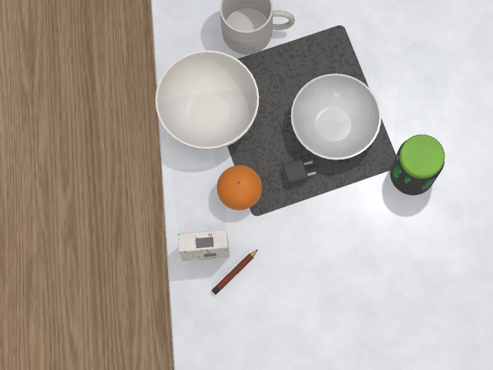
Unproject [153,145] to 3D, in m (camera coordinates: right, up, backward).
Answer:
(-0.228, 0.098, -2.494)

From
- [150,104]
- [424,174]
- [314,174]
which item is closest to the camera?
[424,174]

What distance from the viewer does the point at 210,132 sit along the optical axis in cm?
167.7

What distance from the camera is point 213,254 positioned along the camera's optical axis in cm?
159.9

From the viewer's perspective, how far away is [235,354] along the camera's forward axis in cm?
159.2

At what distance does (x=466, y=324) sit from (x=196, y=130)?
53.6cm

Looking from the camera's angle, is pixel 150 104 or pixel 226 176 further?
pixel 150 104

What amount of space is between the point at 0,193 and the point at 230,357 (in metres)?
1.078

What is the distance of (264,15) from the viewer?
1727 millimetres

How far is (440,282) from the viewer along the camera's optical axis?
161.6 cm

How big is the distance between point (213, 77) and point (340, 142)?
23.7 cm

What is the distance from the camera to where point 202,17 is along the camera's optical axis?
1734 millimetres

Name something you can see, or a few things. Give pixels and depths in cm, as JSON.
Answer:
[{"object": "box", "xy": [203, 245], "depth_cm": 155.2}]

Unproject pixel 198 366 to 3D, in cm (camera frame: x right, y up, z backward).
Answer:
(-7.5, -28.4, -158.8)

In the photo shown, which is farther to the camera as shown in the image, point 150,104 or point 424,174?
point 150,104

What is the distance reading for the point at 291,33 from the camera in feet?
5.659

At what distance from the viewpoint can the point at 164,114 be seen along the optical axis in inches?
64.91

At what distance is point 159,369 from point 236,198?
34.95 inches
